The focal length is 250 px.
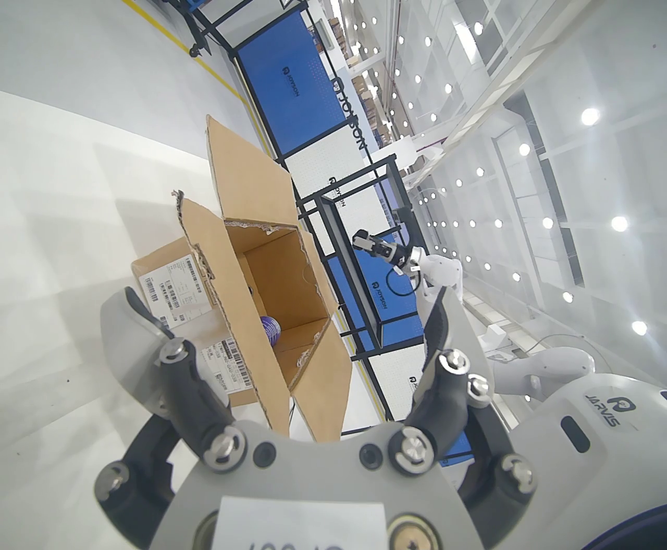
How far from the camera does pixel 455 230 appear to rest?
6102 mm

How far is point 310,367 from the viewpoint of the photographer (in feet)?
1.241

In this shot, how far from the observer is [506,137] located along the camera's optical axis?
4196 millimetres

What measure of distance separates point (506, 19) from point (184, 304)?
529.1 centimetres

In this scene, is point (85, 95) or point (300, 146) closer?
point (85, 95)

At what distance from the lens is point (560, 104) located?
333.9cm

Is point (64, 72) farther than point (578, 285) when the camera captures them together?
No

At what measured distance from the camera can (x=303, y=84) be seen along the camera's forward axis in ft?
9.772

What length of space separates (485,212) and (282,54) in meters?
4.837

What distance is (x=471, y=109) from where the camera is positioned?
4.012m

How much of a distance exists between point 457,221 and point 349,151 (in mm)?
4234

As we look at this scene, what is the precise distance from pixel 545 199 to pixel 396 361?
3815 millimetres

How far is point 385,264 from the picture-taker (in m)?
3.210

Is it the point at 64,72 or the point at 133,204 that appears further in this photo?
the point at 64,72

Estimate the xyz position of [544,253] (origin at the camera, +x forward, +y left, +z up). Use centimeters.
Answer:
(433.5, -410.8, 47.0)

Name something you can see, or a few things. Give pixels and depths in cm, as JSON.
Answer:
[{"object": "box", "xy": [261, 291], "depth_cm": 62.6}]

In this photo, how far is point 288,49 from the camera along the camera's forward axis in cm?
291.7

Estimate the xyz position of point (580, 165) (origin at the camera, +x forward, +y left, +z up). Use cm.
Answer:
(342.8, -393.8, 172.0)
